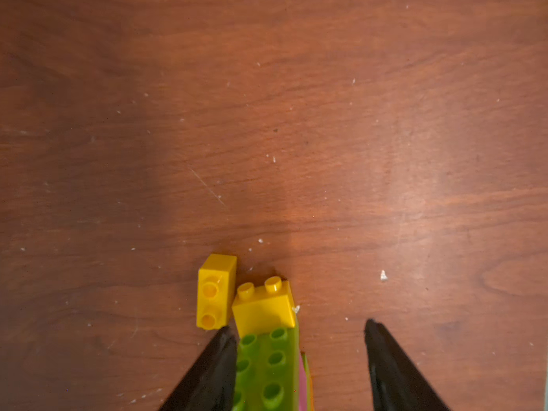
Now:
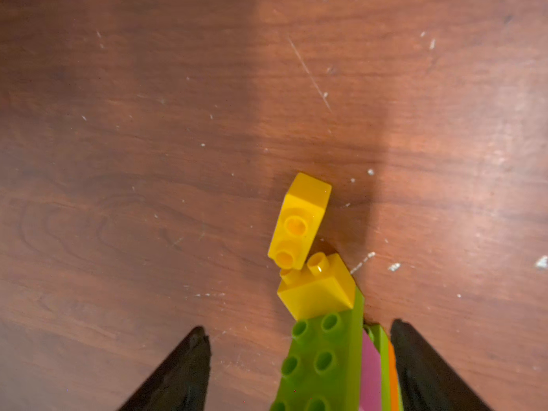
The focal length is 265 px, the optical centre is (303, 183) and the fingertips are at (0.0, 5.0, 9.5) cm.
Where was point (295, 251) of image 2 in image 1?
[215, 312]
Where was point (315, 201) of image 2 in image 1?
[222, 268]
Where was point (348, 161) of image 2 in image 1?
[244, 236]
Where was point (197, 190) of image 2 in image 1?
[129, 288]
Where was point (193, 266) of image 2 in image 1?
[127, 367]
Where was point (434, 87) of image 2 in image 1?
[283, 182]
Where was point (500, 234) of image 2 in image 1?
[353, 263]
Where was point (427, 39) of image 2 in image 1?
[270, 157]
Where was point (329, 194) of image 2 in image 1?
[235, 263]
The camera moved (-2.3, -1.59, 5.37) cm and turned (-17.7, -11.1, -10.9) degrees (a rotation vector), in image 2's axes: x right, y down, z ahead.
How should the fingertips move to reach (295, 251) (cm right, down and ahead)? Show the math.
Same point in image 1: (215, 312)
Lens distortion: small, but non-square pixels can throw off triangulation
Estimated depth ≈ 11.2 cm
Right of the camera ≈ -0.4 cm
Down from the camera ≈ 2.7 cm
Offset = (right, down, depth) − fingertips = (-0.4, 2.7, 11.2) − (0.0, 5.0, 9.5) = (-0.4, -2.3, 1.7) cm
Between the fingers? no
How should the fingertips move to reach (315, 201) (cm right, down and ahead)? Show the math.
Same point in image 1: (222, 268)
Lens distortion: small
With the camera's turn undone = (222, 268) rotated by (17.7, 11.1, 10.9) degrees = (272, 171)
Shift in x = 272 − 315 = -43 px
Pixels from centre = 272 − 303 = -31 px
Depth = (focal length × move right − pixels from centre × move ahead) / shift = (265 × (-2.3) − (-31) × 5.37) / (-43) = (-609.5 − (-166.47)) / (-43) = -443.03 / (-43) = 10.3 cm
Right of the camera = (x − centre x) × depth / focal length = (315 − 303) × 10.3 / 265 = 0.5 cm
Down from the camera = (y − centre y) × depth / focal length = (201 − 183) × 10.3 / 265 = 0.7 cm
Offset = (right, down, depth) − fingertips = (0.5, 0.7, 10.3) − (0.0, 5.0, 9.5) = (0.5, -4.3, 0.8) cm
Between the fingers? no
